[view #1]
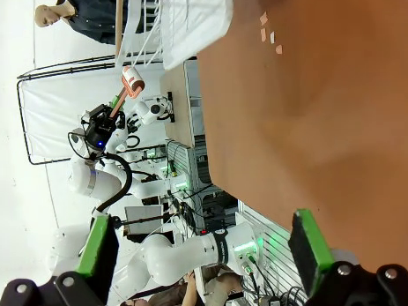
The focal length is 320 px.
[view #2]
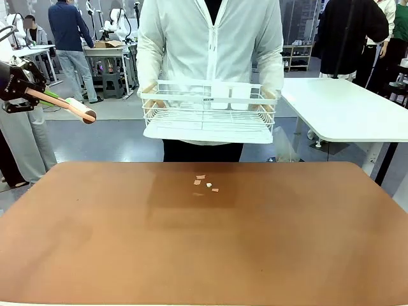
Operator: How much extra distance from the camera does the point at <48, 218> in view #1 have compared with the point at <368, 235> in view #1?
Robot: approximately 340.5 cm
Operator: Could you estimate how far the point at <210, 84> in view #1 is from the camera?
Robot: approximately 113.3 cm
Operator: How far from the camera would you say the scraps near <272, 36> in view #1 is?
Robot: approximately 66.0 cm
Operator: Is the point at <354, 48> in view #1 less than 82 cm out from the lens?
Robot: yes
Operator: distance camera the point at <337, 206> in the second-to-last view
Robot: approximately 52.5 cm
